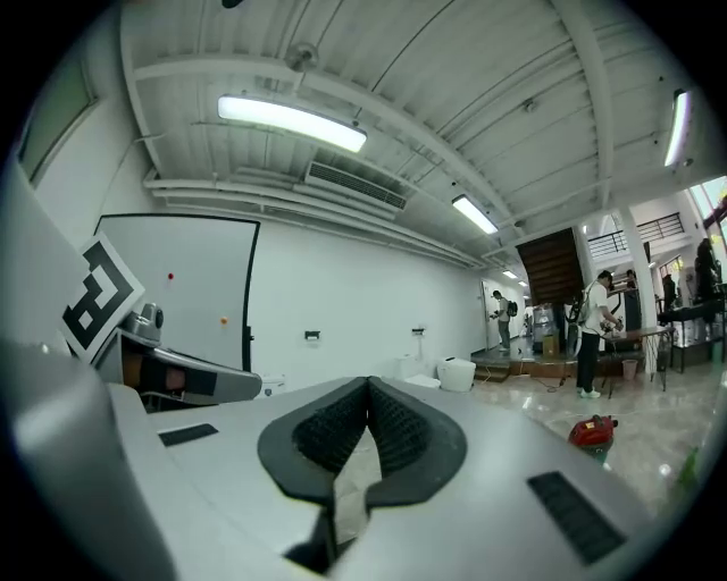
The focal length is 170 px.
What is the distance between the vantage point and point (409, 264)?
3.094m

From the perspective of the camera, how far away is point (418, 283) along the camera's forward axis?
3.132m

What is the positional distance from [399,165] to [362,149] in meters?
0.467

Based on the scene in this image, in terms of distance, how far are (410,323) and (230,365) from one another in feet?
8.582

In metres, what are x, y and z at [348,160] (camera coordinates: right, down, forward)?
(-0.223, -1.479, 1.664)

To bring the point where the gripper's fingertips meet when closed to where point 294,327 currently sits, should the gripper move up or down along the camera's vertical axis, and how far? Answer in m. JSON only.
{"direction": "down", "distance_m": 0.387}

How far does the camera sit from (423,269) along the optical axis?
3.259 meters

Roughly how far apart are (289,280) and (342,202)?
1173 millimetres

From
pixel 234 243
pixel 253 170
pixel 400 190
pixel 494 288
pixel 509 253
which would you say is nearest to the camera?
pixel 234 243

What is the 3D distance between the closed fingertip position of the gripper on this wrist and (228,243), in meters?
1.041

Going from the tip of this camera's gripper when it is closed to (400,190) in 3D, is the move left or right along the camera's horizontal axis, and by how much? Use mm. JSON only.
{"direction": "right", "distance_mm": 451}

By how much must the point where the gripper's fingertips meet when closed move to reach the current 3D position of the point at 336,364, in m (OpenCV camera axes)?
(-0.399, 0.915, 2.020)

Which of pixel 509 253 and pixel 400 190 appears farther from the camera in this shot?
pixel 509 253

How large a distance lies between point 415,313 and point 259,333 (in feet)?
7.861

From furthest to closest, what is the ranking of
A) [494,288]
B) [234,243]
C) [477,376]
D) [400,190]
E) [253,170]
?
[494,288], [477,376], [400,190], [253,170], [234,243]

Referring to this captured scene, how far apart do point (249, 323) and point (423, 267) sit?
3019 millimetres

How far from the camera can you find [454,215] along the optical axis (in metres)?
2.601

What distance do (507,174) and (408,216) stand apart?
5.265ft

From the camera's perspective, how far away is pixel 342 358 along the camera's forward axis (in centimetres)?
217.7

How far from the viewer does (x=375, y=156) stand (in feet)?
5.329

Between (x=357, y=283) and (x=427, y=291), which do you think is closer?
(x=357, y=283)

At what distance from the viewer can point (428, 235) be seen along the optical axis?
3325 millimetres

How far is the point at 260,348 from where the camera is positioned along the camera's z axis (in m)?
1.717

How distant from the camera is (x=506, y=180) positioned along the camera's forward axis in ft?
5.602

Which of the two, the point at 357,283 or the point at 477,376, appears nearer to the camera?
the point at 357,283

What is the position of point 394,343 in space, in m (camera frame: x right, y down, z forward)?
(0.424, 0.826, 2.627)

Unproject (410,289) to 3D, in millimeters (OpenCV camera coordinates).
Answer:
(759, -19, 2991)
